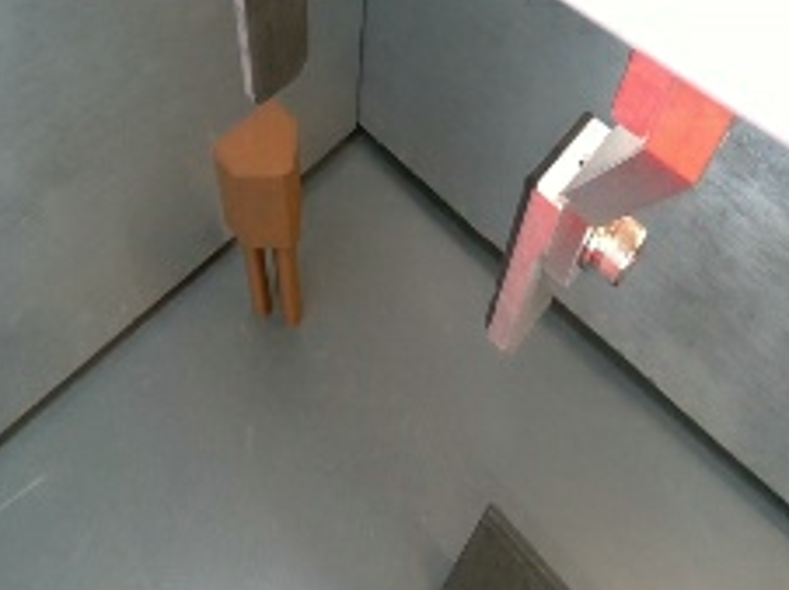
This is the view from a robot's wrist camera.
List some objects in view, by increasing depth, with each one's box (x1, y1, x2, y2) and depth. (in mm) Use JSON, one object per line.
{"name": "orange wooden block", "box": [614, 52, 733, 189], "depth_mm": 83}
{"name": "orange wooden block", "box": [213, 101, 304, 325], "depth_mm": 260}

